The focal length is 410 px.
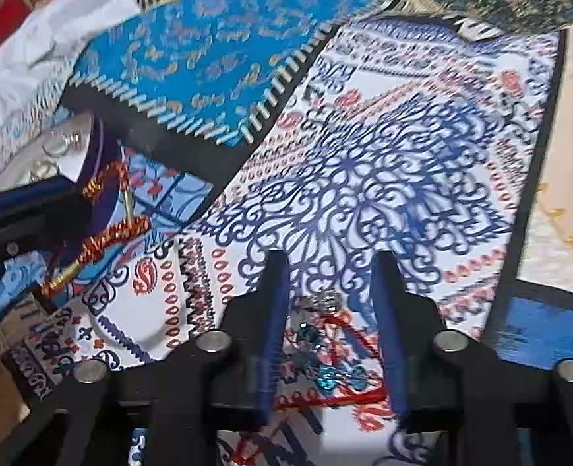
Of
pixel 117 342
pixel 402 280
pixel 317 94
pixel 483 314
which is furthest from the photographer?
pixel 317 94

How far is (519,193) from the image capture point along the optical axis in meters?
0.155

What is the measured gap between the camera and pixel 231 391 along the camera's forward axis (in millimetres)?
74

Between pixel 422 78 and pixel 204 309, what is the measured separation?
18.6 centimetres

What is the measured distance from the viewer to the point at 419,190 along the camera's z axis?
15.4 cm

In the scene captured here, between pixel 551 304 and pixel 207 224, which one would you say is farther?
pixel 207 224

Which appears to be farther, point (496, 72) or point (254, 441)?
point (496, 72)

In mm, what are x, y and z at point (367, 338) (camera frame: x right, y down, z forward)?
(27, 36, 134)

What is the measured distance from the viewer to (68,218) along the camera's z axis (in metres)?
0.147

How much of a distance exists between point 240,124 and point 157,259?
120mm

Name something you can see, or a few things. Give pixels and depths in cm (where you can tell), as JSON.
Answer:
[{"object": "bracelet", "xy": [99, 243]}, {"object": "box", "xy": [68, 150], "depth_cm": 25.0}]

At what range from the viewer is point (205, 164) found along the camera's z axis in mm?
246

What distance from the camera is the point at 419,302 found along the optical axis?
0.095 meters

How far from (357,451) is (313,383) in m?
0.028

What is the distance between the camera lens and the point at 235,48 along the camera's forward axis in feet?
0.960

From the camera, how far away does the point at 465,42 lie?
0.241 meters

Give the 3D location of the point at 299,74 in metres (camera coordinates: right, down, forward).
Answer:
(0.008, -0.106, 0.259)

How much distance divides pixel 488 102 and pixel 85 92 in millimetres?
304
